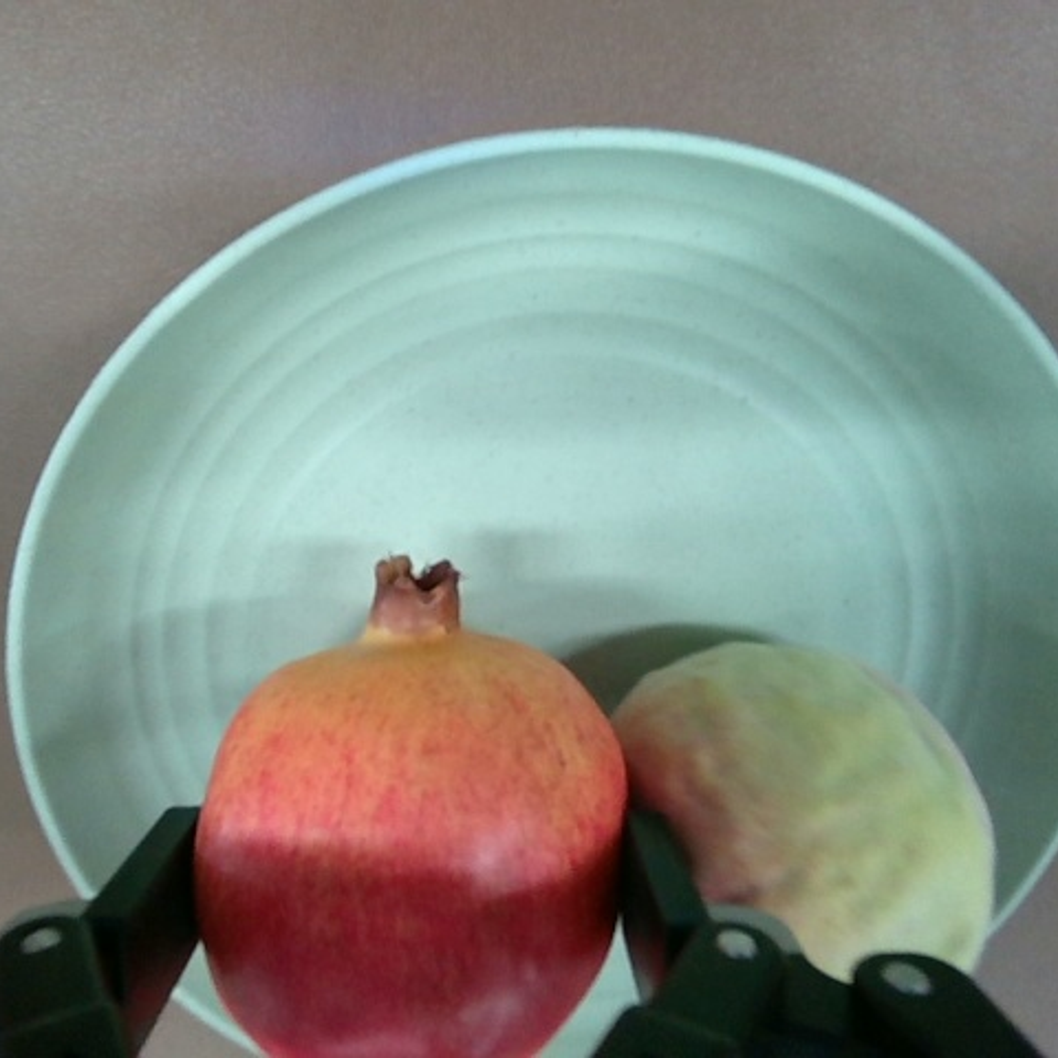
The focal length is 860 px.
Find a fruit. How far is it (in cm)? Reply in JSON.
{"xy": [411, 825], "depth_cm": 12.4}
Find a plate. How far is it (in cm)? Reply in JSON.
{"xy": [664, 380], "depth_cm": 17.4}
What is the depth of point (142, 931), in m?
0.124
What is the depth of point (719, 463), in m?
0.181
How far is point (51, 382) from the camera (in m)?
0.177
